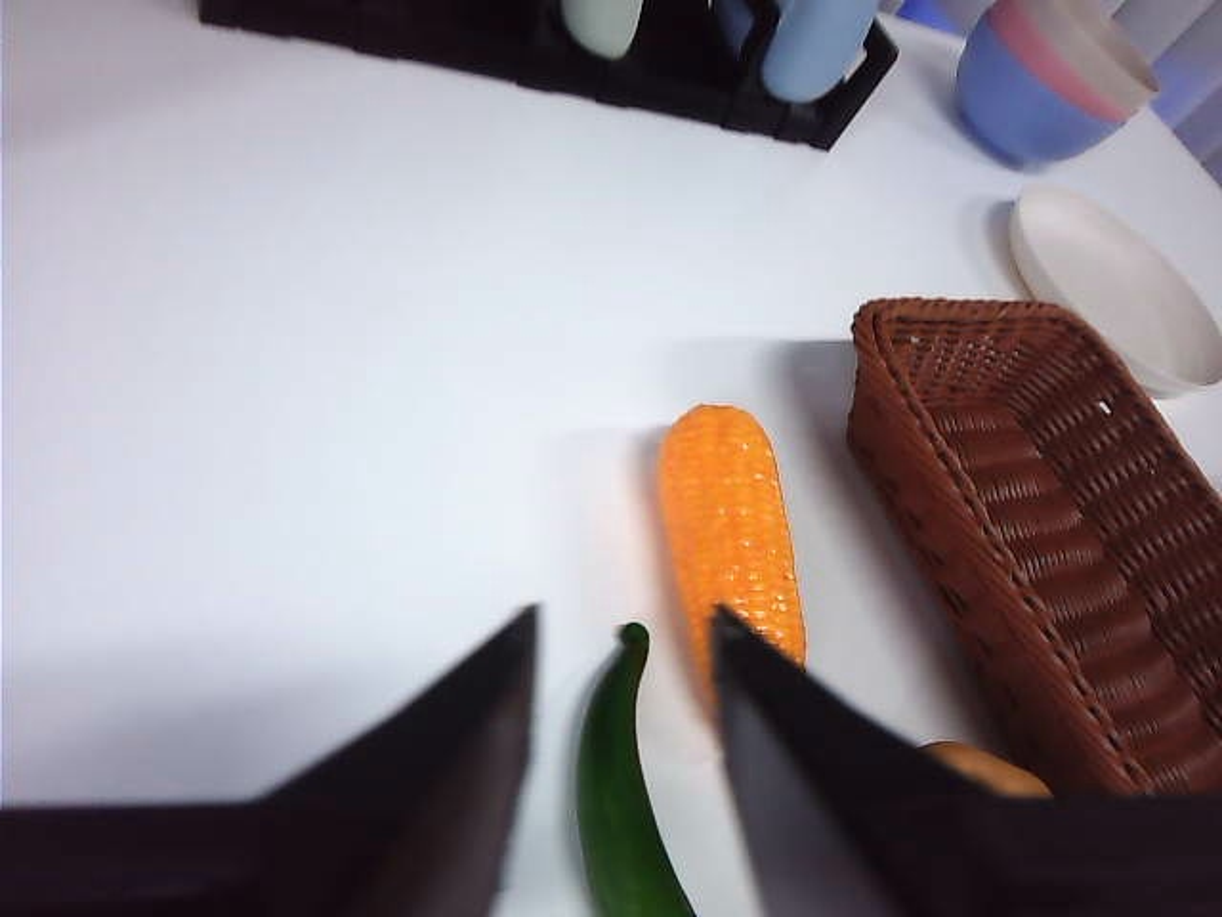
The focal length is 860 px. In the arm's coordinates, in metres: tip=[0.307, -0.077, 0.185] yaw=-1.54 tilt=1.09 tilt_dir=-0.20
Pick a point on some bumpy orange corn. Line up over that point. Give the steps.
Bumpy orange corn: pixel (722, 505)
Where the gripper would land: (391, 892)
Gap right in the image ≈ 0.092 m
Gap up in the image ≈ 0.130 m
Image right, in the arm's axes = (cos(yaw), sin(yaw)) = (cos(-1.54), sin(-1.54)) = (0.031, -1.000)
Image up, in the arm's axes = (-sin(yaw), cos(yaw)) = (1.000, 0.031)
Move = gap right × image right + gap up × image up = 0.092 × (0.031, -1.000) + 0.130 × (1.000, 0.031) = (0.133, -0.088) m
Goal = tip + move = (0.307, -0.077) + (0.133, -0.088) = (0.440, -0.165) m
Distance to move = √(0.133² + (-0.088)²) = 0.159 m
Lined up before the move (within 0.02 m)? 0.159 ≥ 0.02, so no
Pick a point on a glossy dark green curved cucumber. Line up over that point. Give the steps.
Glossy dark green curved cucumber: pixel (634, 883)
Where the gripper would land: (391, 892)
Gap right in the image ≈ 0.064 m
Gap up in the image ≈ 0.001 m
Image right, in the arm's axes = (cos(yaw), sin(yaw)) = (cos(-1.54), sin(-1.54)) = (0.031, -1.000)
Image up, in the arm's axes = (-sin(yaw), cos(yaw)) = (1.000, 0.031)
Move = gap right × image right + gap up × image up = 0.064 × (0.031, -1.000) + 0.001 × (1.000, 0.031) = (0.003, -0.064) m
Goal = tip + move = (0.307, -0.077) + (0.003, -0.064) = (0.310, -0.141) m
Distance to move = √(0.003² + (-0.064)²) = 0.064 m
Lined up before the move (within 0.02 m)? 0.064 ≥ 0.02, so no
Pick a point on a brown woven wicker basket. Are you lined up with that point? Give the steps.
Brown woven wicker basket: pixel (1041, 491)
Where the gripper would land: (391, 892)
Gap right in the image ≈ 0.298 m
Gap up in the image ≈ 0.211 m
Image right, in the arm's axes = (cos(yaw), sin(yaw)) = (cos(-1.54), sin(-1.54)) = (0.031, -1.000)
Image up, in the arm's axes = (-sin(yaw), cos(yaw)) = (1.000, 0.031)
Move = gap right × image right + gap up × image up = 0.298 × (0.031, -1.000) + 0.211 × (1.000, 0.031) = (0.220, -0.291) m
Goal = tip + move = (0.307, -0.077) + (0.220, -0.291) = (0.527, -0.368) m
Distance to move = √(0.220² + (-0.291)²) = 0.365 m
Lined up (within 0.02 m)? 0.365 ≥ 0.02, so no
